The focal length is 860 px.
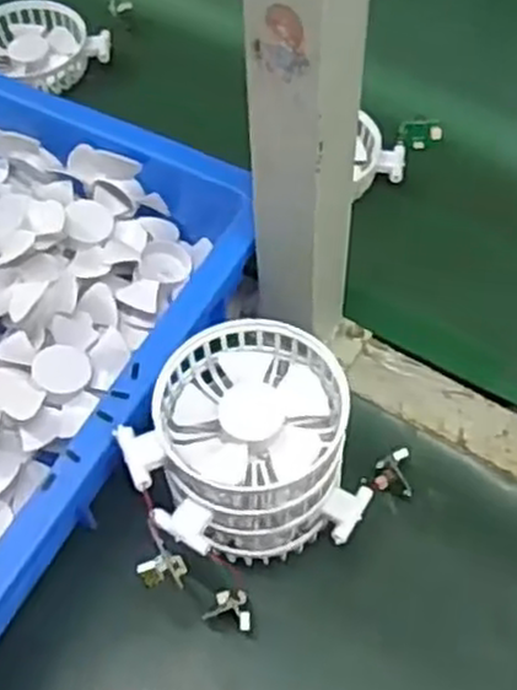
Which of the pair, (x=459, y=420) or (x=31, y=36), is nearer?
(x=459, y=420)

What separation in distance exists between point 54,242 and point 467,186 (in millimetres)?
280

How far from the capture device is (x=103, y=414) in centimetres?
42.3

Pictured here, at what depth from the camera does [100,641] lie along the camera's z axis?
1.459ft

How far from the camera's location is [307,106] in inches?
14.13

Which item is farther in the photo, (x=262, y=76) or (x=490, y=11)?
(x=490, y=11)

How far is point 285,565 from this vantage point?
0.459 meters

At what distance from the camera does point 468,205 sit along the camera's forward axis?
1.894ft

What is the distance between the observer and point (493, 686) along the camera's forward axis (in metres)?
0.430

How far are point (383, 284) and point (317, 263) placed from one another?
11.2cm

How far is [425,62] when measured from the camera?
722mm

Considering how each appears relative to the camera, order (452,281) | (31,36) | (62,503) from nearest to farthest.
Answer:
(62,503)
(452,281)
(31,36)

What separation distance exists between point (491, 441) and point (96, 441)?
22.5cm

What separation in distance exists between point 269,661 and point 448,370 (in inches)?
7.79

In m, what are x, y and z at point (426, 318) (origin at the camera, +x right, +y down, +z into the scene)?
(0.106, -0.017, 0.540)

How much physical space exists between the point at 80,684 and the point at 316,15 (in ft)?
1.089

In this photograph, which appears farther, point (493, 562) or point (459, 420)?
point (459, 420)

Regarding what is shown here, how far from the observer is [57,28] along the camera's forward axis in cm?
66.7

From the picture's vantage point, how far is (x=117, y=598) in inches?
17.90

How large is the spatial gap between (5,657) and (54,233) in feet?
0.743

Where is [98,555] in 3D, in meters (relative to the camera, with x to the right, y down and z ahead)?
(-0.084, 0.111, 0.464)

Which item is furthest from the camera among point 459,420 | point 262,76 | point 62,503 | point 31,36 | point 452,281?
point 31,36

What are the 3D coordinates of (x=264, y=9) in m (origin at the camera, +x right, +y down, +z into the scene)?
(0.002, -0.133, 0.333)
